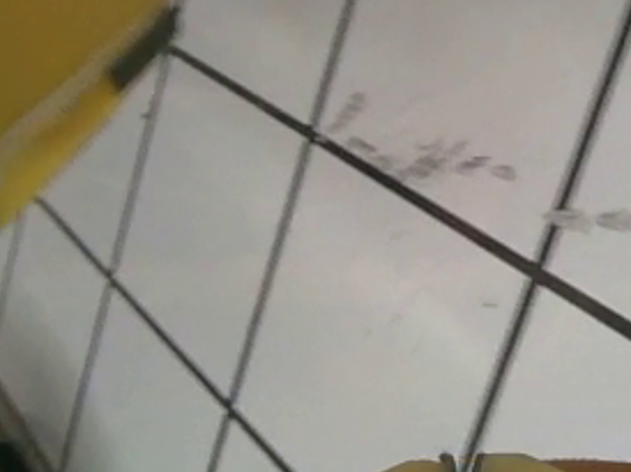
Q: What's the depth to point (x=542, y=143)? In cm, please. No need to be exact.
A: 22 centimeters
Q: Let me know the depth of point (x=512, y=169). In cm, please. No need to be exact.
A: 22 centimeters
Q: Looking at this photo, would you say point (x=185, y=40) is nearer to the camera than point (x=560, y=111)? (yes/no)
A: No
Q: Between point (x=586, y=406) and point (x=305, y=385), what's closest to the camera?
A: Point (x=586, y=406)
Q: Depth estimate for point (x=613, y=226), please. In cm, please. No need to be exact.
A: 20 centimeters
